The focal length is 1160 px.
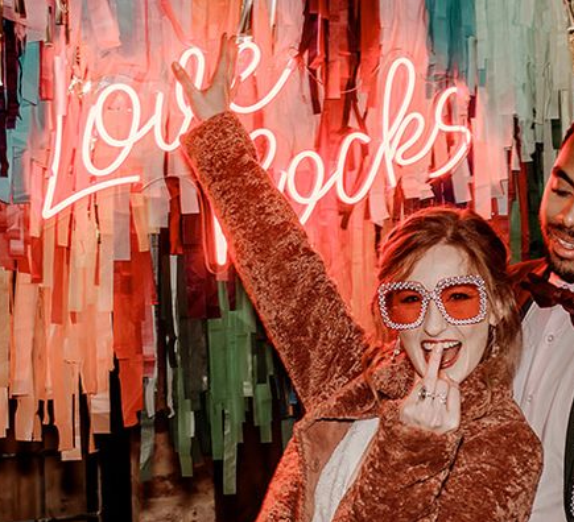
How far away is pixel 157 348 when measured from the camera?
262 cm

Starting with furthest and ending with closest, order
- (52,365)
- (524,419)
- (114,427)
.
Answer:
(114,427) → (52,365) → (524,419)

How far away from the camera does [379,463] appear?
1.94 m

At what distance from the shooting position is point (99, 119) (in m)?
2.47

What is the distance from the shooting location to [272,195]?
2.40 metres

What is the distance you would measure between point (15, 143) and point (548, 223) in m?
1.11

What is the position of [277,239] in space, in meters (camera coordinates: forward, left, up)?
(2.36, 0.02, 0.04)

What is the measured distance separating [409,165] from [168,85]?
0.63m

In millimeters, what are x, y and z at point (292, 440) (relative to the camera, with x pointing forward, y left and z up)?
(2313, -11, -360)

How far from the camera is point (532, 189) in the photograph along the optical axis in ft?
9.90

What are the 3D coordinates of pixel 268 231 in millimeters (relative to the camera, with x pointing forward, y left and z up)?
(2366, 38, 60)

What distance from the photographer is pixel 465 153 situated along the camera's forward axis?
2.86 m

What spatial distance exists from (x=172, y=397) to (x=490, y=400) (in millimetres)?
835

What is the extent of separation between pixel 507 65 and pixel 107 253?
3.64 feet

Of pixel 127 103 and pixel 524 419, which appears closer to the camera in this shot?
pixel 524 419

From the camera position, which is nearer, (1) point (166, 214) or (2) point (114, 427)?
(1) point (166, 214)

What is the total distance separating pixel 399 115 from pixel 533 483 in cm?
104

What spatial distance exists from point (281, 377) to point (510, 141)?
819mm

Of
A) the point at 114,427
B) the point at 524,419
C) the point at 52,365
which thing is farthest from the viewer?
the point at 114,427

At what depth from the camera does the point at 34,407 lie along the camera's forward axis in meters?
2.50

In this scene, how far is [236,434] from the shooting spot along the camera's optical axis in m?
2.68

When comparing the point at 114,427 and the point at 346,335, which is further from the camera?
the point at 114,427

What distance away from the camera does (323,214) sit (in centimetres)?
271
